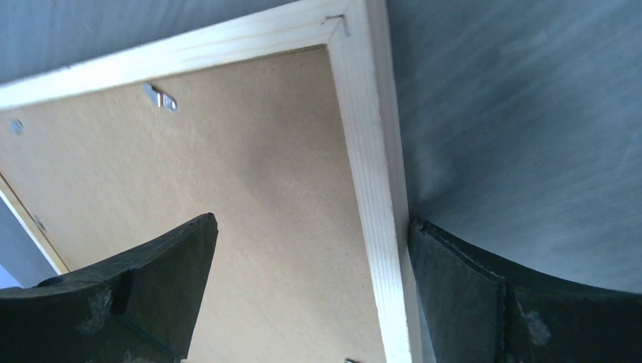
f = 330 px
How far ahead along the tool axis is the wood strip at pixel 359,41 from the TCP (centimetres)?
2.6 centimeters
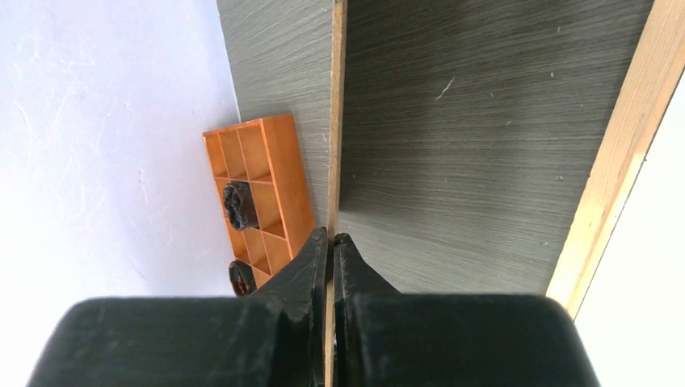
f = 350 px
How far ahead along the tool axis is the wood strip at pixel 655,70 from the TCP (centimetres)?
8.3 centimeters
